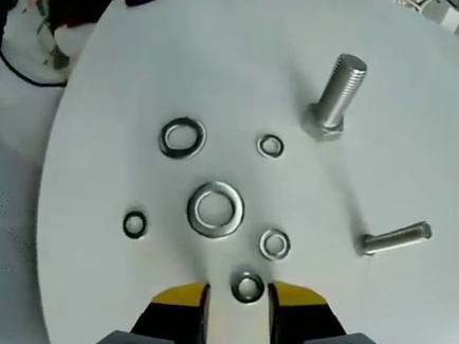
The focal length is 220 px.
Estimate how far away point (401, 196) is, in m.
0.139
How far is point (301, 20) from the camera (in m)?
0.226
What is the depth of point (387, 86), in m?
0.183
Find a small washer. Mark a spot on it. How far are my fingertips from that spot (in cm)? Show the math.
Where the fingertips would meet: pixel (235, 288), depth ≈ 12.5 cm
Small washer: pixel (273, 234), depth ≈ 13.3 cm
Forward = object depth − fingertip depth = 13.3 − 12.5 = 0.8 cm
Right of the fingertips ≈ 2.3 cm
Down from the fingertips ≈ -3.2 cm
Distance = √(forward² + right² + down²) = √(0.8² + 2.3² + (-3.2)²) = 4.0 cm
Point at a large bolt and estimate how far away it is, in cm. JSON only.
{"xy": [324, 118], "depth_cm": 14.1}
